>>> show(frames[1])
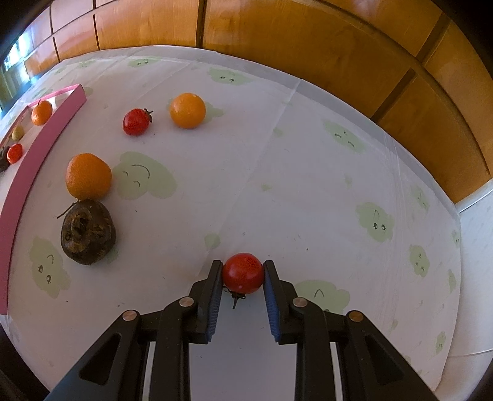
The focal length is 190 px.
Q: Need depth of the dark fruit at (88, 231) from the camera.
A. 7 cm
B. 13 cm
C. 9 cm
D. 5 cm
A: C
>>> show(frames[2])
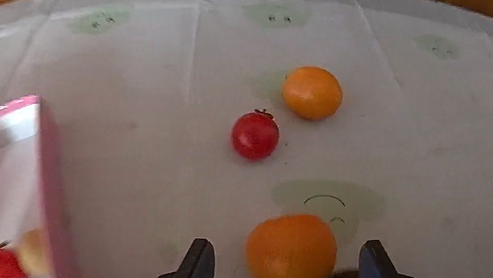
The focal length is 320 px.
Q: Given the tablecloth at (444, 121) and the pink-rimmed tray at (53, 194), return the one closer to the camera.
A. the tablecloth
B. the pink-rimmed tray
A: B
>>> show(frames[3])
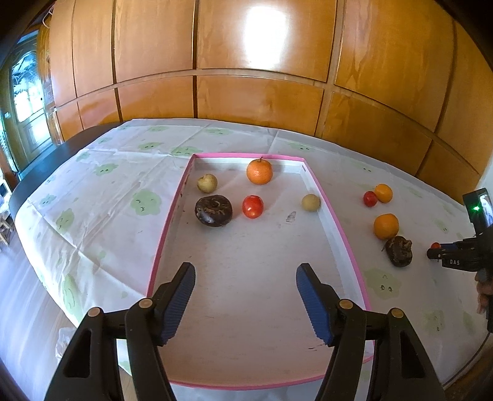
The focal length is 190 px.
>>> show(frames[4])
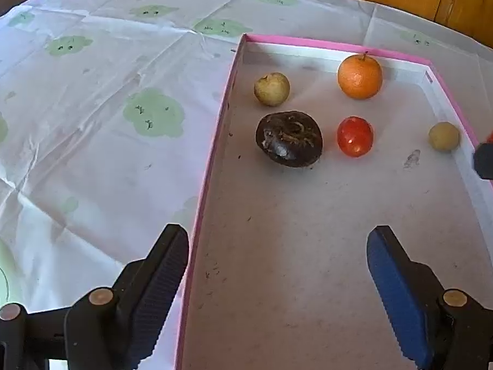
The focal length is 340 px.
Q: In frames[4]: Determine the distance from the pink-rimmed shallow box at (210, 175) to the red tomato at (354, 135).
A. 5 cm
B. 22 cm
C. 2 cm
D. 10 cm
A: D
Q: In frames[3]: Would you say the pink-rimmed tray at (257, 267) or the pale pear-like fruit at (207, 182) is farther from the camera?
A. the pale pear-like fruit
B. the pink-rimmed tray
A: A
